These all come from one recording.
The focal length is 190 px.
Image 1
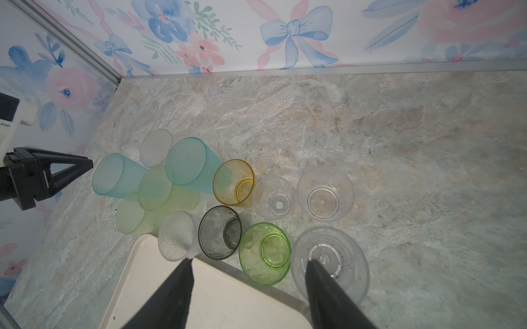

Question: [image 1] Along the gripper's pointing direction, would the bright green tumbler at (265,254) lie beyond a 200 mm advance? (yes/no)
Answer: No

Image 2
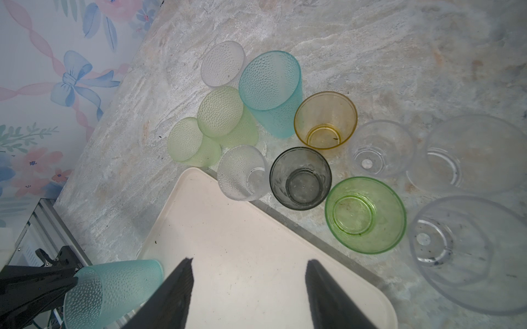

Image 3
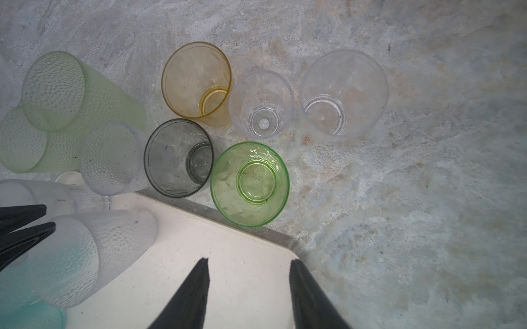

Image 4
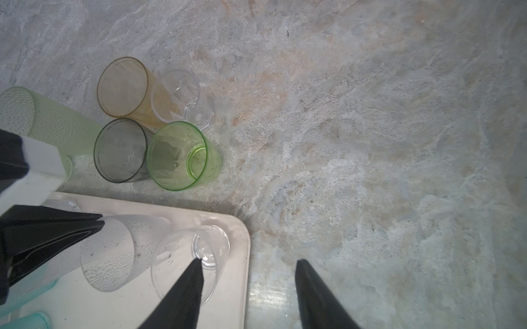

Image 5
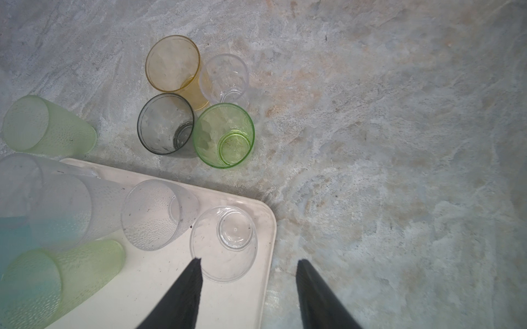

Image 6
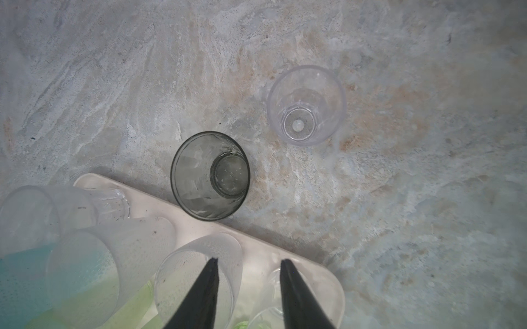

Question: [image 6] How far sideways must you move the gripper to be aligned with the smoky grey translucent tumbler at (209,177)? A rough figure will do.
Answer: 49 mm to the left

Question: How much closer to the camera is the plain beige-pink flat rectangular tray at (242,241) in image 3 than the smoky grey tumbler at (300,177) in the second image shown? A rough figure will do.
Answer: 54 mm

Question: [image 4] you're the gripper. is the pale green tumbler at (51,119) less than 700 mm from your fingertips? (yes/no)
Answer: Yes

